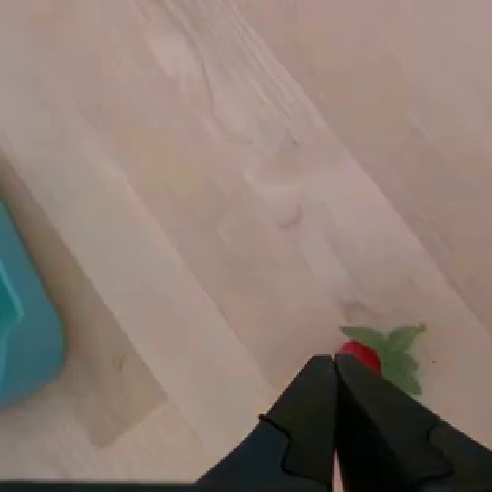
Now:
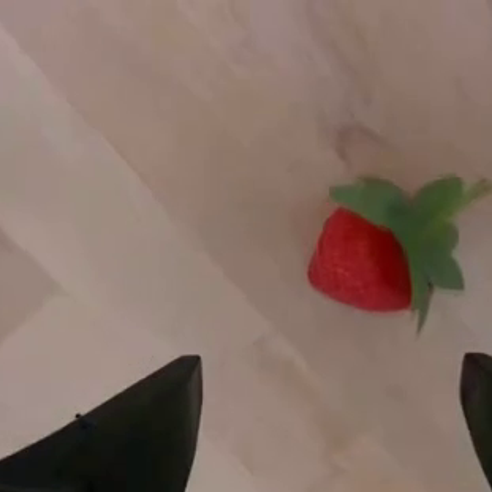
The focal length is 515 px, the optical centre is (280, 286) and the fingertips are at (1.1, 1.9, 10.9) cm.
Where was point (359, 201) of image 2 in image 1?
[358, 336]
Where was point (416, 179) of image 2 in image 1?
[390, 331]
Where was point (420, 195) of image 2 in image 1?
[391, 336]
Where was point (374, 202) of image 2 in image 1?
[366, 338]
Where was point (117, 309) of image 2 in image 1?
[202, 415]
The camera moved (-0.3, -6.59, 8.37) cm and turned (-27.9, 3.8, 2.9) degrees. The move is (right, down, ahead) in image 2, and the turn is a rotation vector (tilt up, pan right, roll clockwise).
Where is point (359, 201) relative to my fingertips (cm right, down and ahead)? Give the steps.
Same point in image 1: (358, 336)
Lens distortion: small
Corrected for the turn = (358, 336) rotated by (27.9, -3.8, -2.9) degrees = (323, 71)
Shift in y = 71 - 201 = -130 px
Pixels from centre = 71 - 286 = -215 px
Depth = (focal length * move down - pixels from centre * move ahead) / shift = (515 * (-6.59) - (-215) * 8.37) / (-130) = (-3393.85 - (-1799.55)) / (-130) = -1594.3 / (-130) = 12.3 cm
Right of the camera = (x - centre x) * depth / focal length = (359 - 280) * 12.3 / 515 = 1.9 cm
Down from the camera = (y - centre y) * depth / focal length = (201 - 286) * 12.3 / 515 = -2.0 cm
From the fingertips = (right, down, depth) - fingertips = (1.9, -2.0, 12.3) - (1.1, 1.9, 10.9) = (0.8, -3.9, 1.4) cm
Is that point where the fingertips would close? no
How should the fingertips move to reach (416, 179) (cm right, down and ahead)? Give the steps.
Same point in image 1: (390, 331)
Lens distortion: small
Corrected for the turn = (390, 331) rotated by (27.9, -3.8, -2.9) degrees = (357, 64)
Shift in y = 64 - 179 = -115 px
Pixels from centre = 64 - 286 = -222 px
Depth = (focal length * move down - pixels from centre * move ahead) / shift = (515 * (-6.59) - (-222) * 8.37) / (-115) = (-3393.85 - (-1858.14)) / (-115) = -1535.71 / (-115) = 13.4 cm
Right of the camera = (x - centre x) * depth / focal length = (416 - 280) * 13.4 / 515 = 3.5 cm
Down from the camera = (y - centre y) * depth / focal length = (179 - 286) * 13.4 / 515 = -2.8 cm
From the fingertips = (right, down, depth) - fingertips = (3.5, -2.8, 13.4) - (1.1, 1.9, 10.9) = (2.4, -4.7, 2.5) cm
Is that point where the fingertips would close? no
